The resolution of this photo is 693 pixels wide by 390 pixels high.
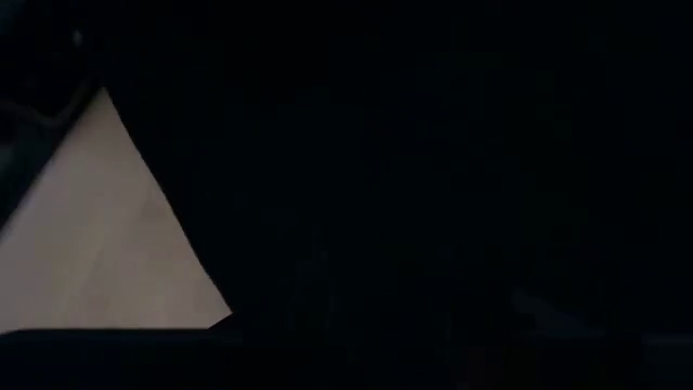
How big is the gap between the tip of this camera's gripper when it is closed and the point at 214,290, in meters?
0.106

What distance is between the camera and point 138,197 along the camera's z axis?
18.7cm

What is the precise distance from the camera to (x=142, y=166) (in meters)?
0.191

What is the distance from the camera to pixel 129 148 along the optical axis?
0.193 m

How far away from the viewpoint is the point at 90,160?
0.627ft

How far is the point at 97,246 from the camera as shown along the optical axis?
180 millimetres

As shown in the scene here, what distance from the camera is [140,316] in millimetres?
173

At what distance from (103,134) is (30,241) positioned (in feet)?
0.215

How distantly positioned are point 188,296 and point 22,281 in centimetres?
8.5

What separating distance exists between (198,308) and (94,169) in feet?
0.317

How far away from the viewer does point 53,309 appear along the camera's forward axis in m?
0.173

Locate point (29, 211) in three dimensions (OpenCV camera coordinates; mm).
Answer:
(-169, 8, 184)

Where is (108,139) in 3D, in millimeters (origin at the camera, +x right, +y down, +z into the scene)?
(-133, -32, 194)

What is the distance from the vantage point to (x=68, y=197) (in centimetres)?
18.6

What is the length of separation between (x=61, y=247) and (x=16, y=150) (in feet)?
0.201

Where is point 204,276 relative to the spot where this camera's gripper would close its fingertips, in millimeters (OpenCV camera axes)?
(-84, 22, 69)

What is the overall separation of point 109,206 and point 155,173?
32 mm

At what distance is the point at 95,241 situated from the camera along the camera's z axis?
181mm

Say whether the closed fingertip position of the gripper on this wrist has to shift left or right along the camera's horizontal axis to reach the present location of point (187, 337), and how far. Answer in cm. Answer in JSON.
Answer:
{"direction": "left", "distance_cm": 2.7}

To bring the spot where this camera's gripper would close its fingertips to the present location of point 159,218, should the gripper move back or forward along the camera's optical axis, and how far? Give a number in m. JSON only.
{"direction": "forward", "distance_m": 0.075}

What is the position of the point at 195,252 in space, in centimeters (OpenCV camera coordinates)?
(-7.7, 2.8, 17.8)

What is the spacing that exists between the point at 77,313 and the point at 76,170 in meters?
0.076
